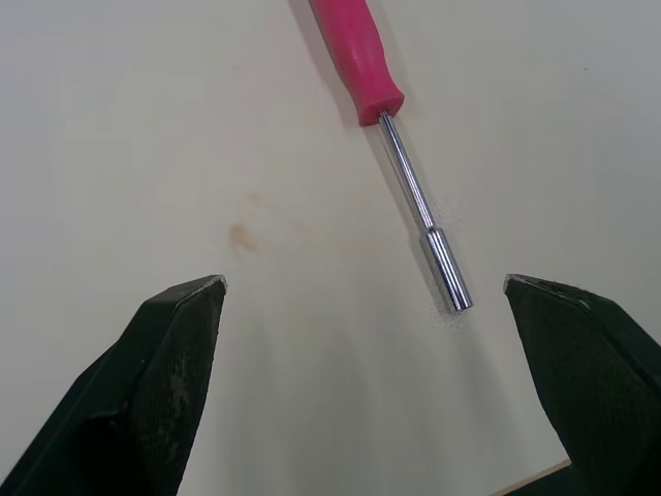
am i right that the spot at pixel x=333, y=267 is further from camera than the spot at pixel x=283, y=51 no
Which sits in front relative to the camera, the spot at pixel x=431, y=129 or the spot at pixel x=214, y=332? the spot at pixel x=214, y=332
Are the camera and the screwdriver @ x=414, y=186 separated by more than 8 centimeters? yes
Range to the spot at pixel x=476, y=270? approx. 16.4 centimeters
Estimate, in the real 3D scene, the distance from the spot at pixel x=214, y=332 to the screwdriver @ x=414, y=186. approx. 10.0 centimeters
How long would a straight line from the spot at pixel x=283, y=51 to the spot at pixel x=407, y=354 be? approx. 14.1 centimeters
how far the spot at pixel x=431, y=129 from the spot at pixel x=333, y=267 approx. 7.8 centimeters
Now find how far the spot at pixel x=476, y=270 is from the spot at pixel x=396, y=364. approx. 5.1 centimeters
